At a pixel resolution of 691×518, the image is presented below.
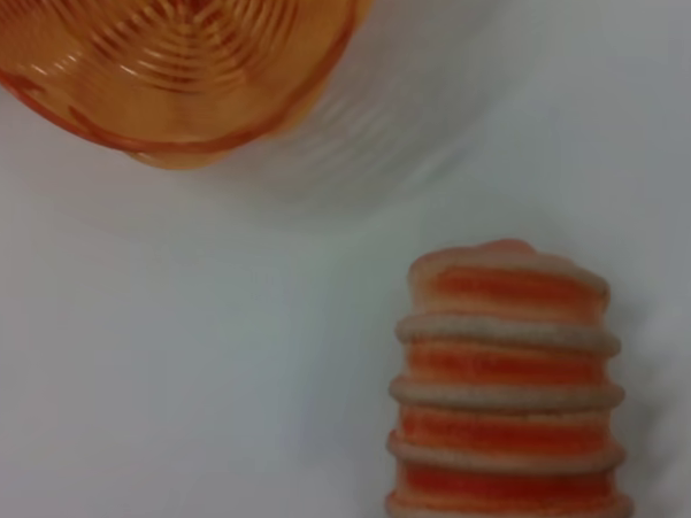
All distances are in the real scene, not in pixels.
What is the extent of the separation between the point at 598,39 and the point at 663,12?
0.88 inches

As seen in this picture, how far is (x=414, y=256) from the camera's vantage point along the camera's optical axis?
0.209 metres

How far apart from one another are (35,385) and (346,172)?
112 mm

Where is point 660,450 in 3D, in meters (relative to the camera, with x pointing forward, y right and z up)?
(0.200, 0.090, -0.055)

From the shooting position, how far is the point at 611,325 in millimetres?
205

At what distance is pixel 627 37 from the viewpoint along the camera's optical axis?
0.216 m

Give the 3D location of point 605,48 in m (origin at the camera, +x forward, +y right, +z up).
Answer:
(0.216, 0.080, 0.065)

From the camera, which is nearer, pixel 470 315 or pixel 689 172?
pixel 470 315

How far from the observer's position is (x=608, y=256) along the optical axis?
0.207 metres

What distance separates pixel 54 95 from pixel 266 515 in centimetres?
12.7

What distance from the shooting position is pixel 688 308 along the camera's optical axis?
20.5cm

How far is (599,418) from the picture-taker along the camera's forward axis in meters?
0.172

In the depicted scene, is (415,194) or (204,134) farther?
(415,194)

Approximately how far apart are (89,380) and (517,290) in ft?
0.416

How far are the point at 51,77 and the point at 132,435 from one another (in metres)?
0.102

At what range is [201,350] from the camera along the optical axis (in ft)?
0.683

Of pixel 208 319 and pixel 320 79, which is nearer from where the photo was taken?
pixel 320 79

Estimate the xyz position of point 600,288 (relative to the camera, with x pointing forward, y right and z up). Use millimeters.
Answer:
(179, 66, -8)

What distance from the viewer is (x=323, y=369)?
206 millimetres

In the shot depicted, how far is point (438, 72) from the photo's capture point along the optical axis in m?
0.217
